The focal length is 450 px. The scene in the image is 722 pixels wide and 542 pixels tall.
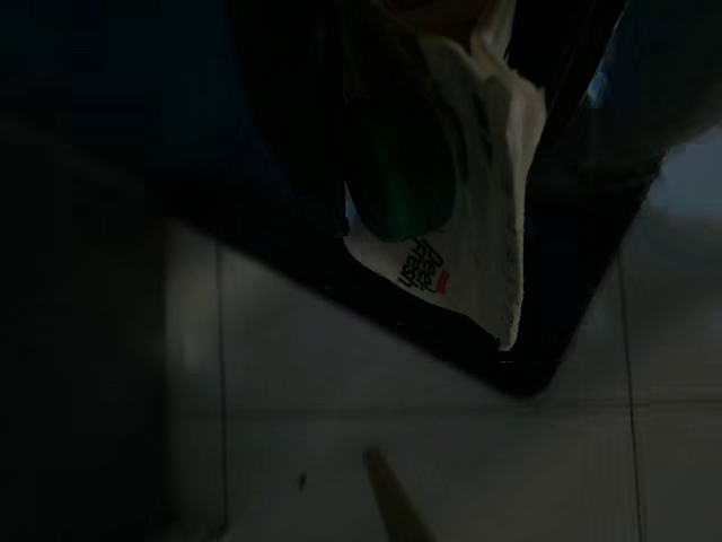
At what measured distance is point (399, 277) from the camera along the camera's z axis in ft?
0.39

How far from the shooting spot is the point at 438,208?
83 mm

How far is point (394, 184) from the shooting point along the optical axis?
8.0 cm

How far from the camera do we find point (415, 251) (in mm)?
108

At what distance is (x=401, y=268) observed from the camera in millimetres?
115
